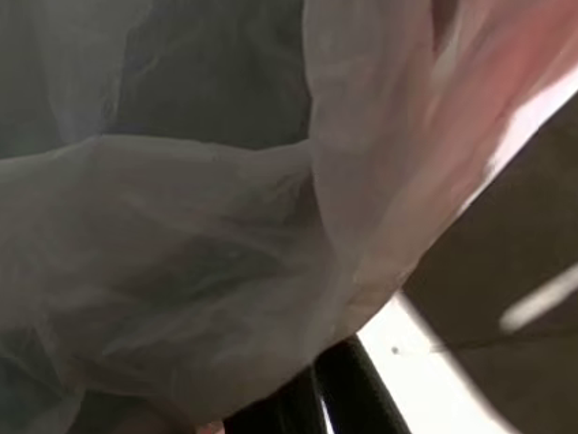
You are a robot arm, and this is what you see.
What's the z-distance of the spot at [560, 157] from the camera?
[1] 0.24 m
[2] 0.56 m
[3] 0.37 m
Answer:
3
What's the distance to the spot at [469, 257] from the camera position?
[1] 0.79 m
[2] 0.27 m
[3] 0.55 m
[4] 0.38 m
Answer:
4
Does the spot at [566, 239] sit beyond the 0.2 m mark from the camera?
[1] Yes
[2] No
Answer:
1
Give an estimate of the distance between the spot at [469, 257] and the spot at [566, 239].
[1] 0.04 m
[2] 0.09 m
Answer:
1
Can you tell how far the spot at [514, 198] is from the camera?
[1] 0.23 m
[2] 0.37 m
Answer:
2
